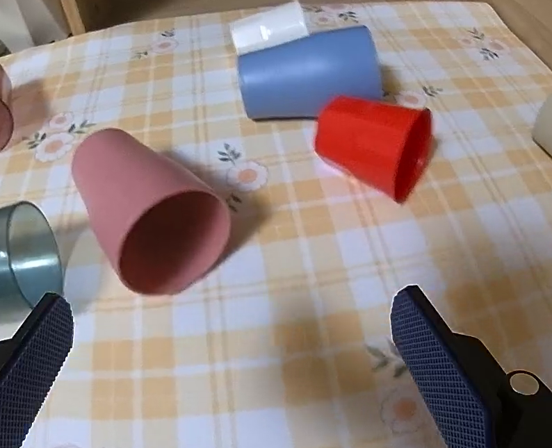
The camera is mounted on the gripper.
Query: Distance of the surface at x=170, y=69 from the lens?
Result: About 398 mm.
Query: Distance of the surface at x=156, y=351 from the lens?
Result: About 228 mm.
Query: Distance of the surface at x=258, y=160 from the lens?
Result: About 316 mm.
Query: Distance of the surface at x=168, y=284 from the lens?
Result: About 247 mm.
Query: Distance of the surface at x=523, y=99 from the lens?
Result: About 359 mm.
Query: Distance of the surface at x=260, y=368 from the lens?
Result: About 222 mm.
